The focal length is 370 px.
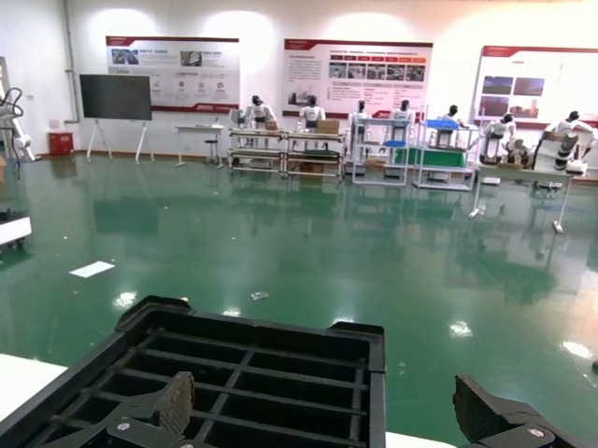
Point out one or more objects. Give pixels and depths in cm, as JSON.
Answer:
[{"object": "dark screen", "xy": [115, 97], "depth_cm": 765.3}]

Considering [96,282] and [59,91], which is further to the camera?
[59,91]

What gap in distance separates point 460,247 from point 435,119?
13.189ft

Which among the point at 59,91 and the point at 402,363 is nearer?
the point at 402,363

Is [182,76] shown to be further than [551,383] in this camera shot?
Yes

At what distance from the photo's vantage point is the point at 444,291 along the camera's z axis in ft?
8.768

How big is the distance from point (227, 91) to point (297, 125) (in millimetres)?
1639

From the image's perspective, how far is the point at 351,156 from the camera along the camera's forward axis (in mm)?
7102

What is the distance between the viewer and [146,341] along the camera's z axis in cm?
50.0

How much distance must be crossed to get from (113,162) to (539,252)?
25.234 feet

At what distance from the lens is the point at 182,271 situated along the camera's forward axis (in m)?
2.771

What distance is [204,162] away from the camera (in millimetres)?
8033

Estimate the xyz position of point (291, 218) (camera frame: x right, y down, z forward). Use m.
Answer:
(-0.107, -0.089, 4.376)

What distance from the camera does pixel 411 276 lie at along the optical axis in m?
2.906

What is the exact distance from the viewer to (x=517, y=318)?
2.346 metres

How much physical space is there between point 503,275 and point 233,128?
19.993 feet

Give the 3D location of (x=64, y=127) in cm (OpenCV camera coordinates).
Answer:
(-522.1, -218.4, 798.1)

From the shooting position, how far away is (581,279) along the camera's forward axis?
304.8cm
